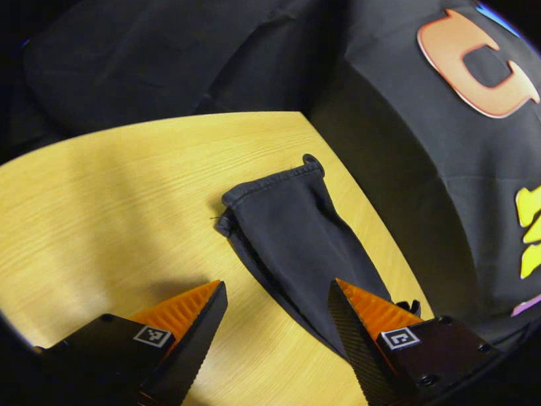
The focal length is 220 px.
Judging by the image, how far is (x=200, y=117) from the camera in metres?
0.25

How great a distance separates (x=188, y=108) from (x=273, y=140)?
0.32 meters

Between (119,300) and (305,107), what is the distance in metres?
0.52

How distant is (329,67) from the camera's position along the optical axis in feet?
1.13

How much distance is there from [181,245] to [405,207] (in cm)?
45.0

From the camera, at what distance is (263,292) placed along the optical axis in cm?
18.0

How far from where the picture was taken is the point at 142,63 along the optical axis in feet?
1.04

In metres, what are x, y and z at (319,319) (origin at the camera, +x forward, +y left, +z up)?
(0.188, -0.050, -0.140)

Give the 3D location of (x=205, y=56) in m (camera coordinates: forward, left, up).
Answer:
(0.362, 0.156, 0.381)

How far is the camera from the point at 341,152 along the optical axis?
1.475 feet

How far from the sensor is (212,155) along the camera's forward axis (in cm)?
22.9

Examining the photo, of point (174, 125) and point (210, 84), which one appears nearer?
point (174, 125)

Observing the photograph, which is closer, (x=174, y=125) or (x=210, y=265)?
(x=210, y=265)

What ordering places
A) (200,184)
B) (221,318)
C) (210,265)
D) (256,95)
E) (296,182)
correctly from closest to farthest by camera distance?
1. (221,318)
2. (210,265)
3. (200,184)
4. (296,182)
5. (256,95)

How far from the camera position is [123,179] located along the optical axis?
0.491 feet

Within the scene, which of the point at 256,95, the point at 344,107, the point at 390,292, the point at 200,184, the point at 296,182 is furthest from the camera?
the point at 256,95

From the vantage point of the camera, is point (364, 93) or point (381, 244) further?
point (381, 244)

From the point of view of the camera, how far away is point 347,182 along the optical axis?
0.42 m

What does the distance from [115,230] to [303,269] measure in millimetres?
182

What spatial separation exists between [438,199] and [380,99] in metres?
0.26

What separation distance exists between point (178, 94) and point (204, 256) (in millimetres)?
488

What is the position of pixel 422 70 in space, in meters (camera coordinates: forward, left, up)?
(0.241, -0.279, 0.283)

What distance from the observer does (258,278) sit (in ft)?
0.60
